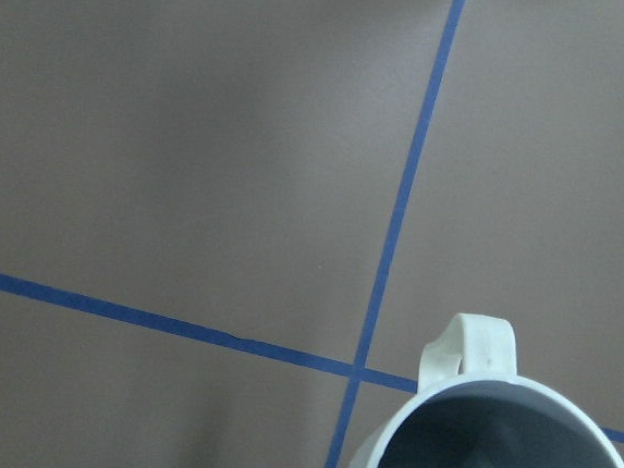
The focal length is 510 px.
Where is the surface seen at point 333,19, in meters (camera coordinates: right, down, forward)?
(0.016, -0.159, 0.376)

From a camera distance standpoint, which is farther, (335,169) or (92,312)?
(335,169)

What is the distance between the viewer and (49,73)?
32.3cm

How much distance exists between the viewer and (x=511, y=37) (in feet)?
1.378

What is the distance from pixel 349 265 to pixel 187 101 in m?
0.164

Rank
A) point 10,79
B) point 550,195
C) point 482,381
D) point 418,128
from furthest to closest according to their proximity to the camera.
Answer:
point 550,195
point 418,128
point 10,79
point 482,381

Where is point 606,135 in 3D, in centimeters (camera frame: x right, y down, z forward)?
(26.6, -8.9, 45.1)

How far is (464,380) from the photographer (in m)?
0.158

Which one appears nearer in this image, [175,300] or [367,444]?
[367,444]

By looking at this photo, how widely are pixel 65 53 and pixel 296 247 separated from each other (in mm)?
196

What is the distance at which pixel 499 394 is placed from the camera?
173 mm

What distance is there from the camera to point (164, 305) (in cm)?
34.6

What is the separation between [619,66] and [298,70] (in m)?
0.304

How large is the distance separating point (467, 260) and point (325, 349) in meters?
0.139

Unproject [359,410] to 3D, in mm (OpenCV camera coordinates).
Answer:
(37, 136, 388)

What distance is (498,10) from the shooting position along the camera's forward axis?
416 millimetres

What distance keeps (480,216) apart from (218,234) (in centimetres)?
21.4

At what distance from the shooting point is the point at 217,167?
1.160 feet

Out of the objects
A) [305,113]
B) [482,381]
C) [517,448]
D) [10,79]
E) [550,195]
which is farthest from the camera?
[550,195]

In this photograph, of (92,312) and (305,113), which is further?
(305,113)

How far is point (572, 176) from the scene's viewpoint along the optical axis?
44.2 centimetres

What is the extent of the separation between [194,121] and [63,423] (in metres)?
0.215

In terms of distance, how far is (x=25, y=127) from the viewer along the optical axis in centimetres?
32.0
